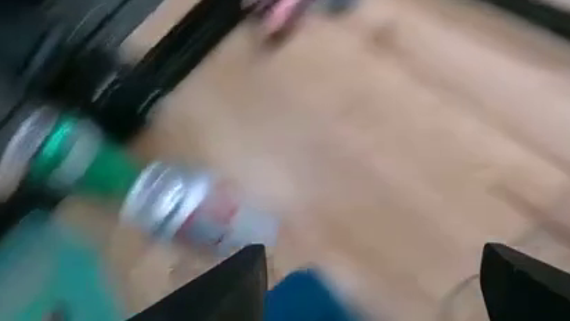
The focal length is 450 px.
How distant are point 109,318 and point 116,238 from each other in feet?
0.306

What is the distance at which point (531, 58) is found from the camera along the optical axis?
369 millimetres

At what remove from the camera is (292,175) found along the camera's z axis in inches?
17.57

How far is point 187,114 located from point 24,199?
23.3 cm

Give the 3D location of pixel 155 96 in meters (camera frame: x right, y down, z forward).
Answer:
(-0.165, -0.082, 0.608)

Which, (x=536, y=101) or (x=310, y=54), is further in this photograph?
(x=310, y=54)

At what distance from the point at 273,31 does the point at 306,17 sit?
1.81 inches

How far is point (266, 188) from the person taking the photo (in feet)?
1.494

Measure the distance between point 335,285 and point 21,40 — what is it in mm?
415

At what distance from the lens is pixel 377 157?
0.406 meters

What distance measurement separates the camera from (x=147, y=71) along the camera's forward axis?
0.637 metres

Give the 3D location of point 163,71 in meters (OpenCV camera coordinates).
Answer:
(-0.157, -0.117, 0.622)

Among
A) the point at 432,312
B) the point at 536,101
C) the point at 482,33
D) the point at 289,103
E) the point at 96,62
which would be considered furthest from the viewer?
the point at 96,62

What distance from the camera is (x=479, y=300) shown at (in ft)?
0.996

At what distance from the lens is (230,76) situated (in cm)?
56.8

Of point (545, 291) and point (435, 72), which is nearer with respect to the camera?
point (545, 291)

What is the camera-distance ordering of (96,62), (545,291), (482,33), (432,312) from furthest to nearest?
1. (96,62)
2. (482,33)
3. (432,312)
4. (545,291)

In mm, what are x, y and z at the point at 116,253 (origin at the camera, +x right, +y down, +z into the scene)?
(-187, 106, 522)

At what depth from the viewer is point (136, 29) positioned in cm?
73.9

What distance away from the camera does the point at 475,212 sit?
33.5 centimetres

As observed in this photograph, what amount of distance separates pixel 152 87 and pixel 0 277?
11.13 inches

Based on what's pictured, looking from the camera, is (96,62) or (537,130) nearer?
(537,130)

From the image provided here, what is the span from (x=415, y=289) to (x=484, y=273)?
0.250 metres
